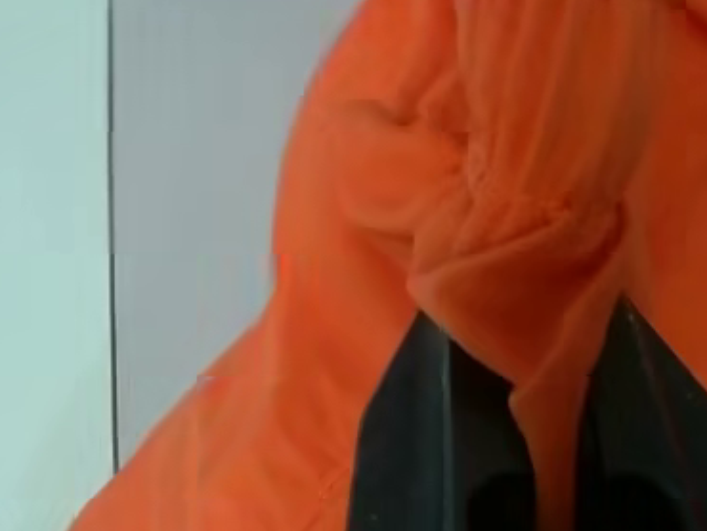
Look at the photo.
Q1. Work out how far pixel (197, 270) is from the camera's viewpoint. No need to be exact. Don't use digits.
A1. Thirty centimetres.

Q2. Which object has the greater depth, pixel (86, 304) or the waistband seen at (537, 205)?
A2. Pixel (86, 304).

Q3. If I drew a straight line from the waistband seen at (537, 205) to pixel (134, 67), how long would it be? No need to be exact. Don't use digits.
A3. Thirty centimetres.

